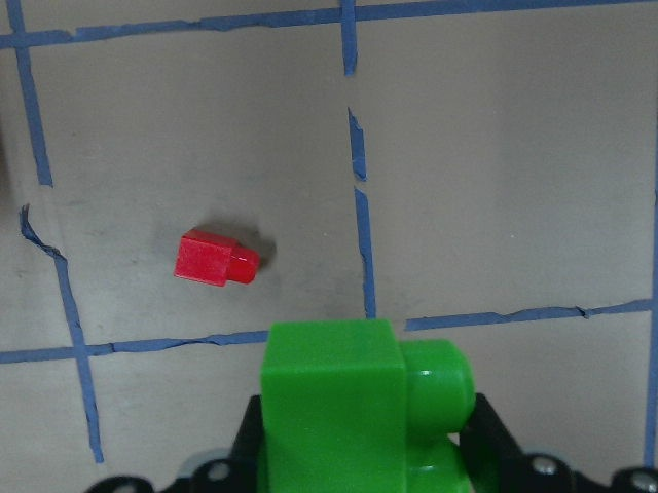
Quick one: depth of the surface at column 350, row 101?
(a) 14.1 in
(b) 110.6 in
(c) 55.6 in
(d) 27.9 in
Answer:
(a) 14.1 in
The surface at column 275, row 185 to the surface at column 282, row 163, how far?
Answer:
0.7 in
Give me the depth of the surface at column 282, row 163.
(a) 8.4 in
(b) 14.3 in
Answer:
(b) 14.3 in
